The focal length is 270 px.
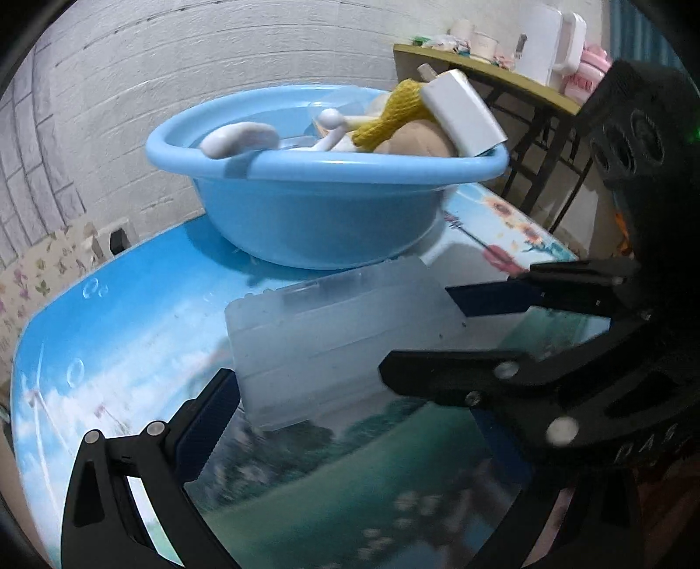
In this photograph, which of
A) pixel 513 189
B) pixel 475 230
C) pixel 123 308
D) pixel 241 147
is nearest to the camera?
pixel 241 147

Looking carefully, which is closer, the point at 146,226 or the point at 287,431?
the point at 287,431

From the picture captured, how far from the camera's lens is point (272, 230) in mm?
131

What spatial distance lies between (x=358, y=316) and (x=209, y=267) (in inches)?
4.80

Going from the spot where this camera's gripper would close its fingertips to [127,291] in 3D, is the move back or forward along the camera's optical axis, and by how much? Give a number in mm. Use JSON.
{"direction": "forward", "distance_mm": 22}

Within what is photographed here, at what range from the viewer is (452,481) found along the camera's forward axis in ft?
0.328

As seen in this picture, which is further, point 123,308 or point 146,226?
point 146,226

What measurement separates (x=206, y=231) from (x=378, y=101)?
16.7 cm

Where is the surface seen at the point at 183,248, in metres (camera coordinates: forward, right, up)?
(0.185, -0.137, 0.036)

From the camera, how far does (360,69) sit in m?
0.553

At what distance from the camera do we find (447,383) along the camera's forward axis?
74 millimetres

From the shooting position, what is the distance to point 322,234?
0.436ft

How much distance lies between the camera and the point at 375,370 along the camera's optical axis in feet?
0.355

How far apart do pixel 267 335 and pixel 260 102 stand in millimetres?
247

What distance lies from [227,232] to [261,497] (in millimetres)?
148

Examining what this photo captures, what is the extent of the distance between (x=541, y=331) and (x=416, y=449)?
5.18 inches

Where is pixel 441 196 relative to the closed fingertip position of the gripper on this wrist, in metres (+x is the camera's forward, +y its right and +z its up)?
(0.012, 0.052, 0.090)

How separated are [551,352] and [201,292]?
0.249m

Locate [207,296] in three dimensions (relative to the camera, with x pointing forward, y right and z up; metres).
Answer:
(0.159, -0.095, -0.002)

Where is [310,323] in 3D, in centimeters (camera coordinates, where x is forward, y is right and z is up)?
(11.8, -1.8, -1.4)

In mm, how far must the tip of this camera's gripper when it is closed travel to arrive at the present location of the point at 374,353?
23

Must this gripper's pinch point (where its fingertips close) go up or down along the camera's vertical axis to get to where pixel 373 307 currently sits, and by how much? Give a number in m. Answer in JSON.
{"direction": "up", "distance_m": 0.028}

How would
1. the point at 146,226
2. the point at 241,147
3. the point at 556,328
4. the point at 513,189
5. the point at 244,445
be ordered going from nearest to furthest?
1. the point at 241,147
2. the point at 244,445
3. the point at 556,328
4. the point at 146,226
5. the point at 513,189

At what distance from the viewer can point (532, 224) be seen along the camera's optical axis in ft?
0.880

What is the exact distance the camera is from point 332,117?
9.9cm

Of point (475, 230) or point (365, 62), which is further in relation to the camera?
point (365, 62)

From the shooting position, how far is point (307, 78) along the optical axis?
1.679 ft
